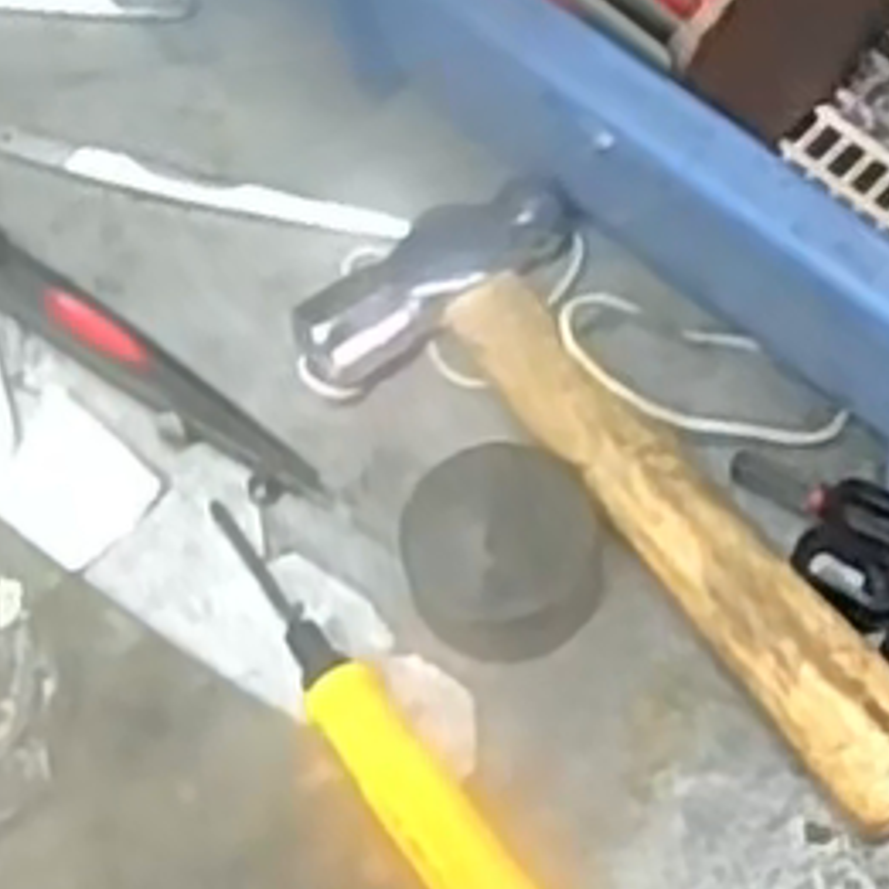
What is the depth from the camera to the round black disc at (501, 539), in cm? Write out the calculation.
Edges: (501, 441), (501, 663)
Actual span across the view ~ 4.3 cm
Span in the image = 663 - 441 = 222 px
Focal length ~ 2100 px
Distance = focal length * actual span / span in the image = 2100 * 4.3 / 222 = 40.7 cm
